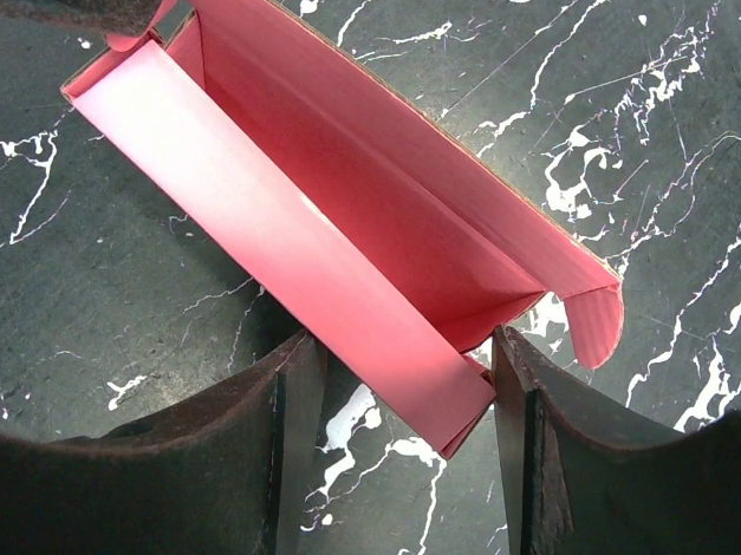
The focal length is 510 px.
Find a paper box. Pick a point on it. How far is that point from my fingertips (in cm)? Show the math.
Where the fingertips would meet: pixel (407, 337), depth ≈ 14.9 cm
Paper box: pixel (403, 253), depth ≈ 15.1 cm
Forward = object depth − fingertip depth = 15.1 − 14.9 = 0.2 cm
Right of the fingertips ≈ -0.1 cm
Down from the fingertips ≈ -2.5 cm
Distance = √(forward² + right² + down²) = √(0.2² + (-0.1)² + (-2.5)²) = 2.5 cm
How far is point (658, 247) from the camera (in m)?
0.252
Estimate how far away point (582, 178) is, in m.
0.240
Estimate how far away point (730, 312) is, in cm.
26.5
